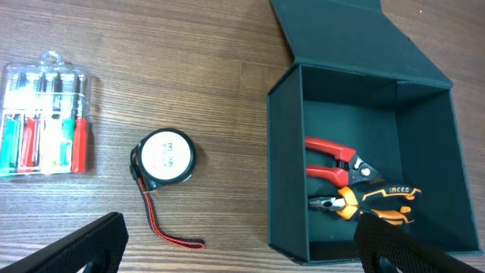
lateral correction for the tape measure @ [162, 158]	Left
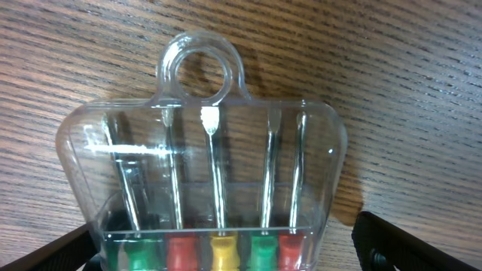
lateral correction for the container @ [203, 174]	Left
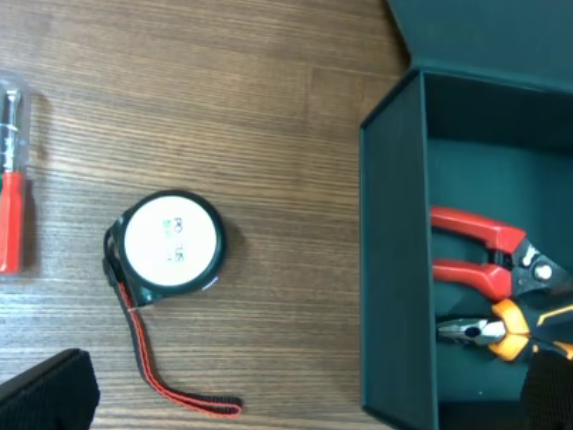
lateral correction for the tape measure @ [163, 259]	Left
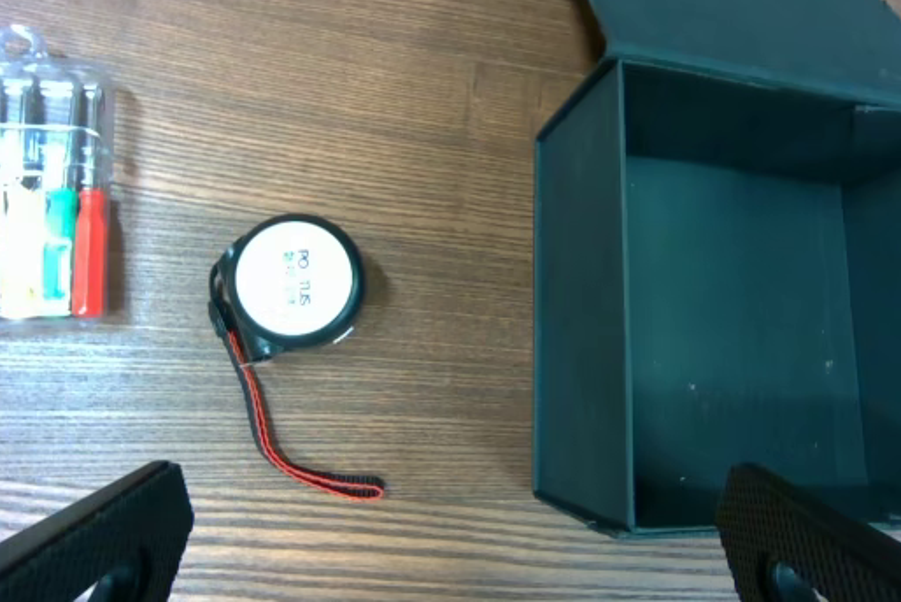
lateral correction for the tape measure	Left
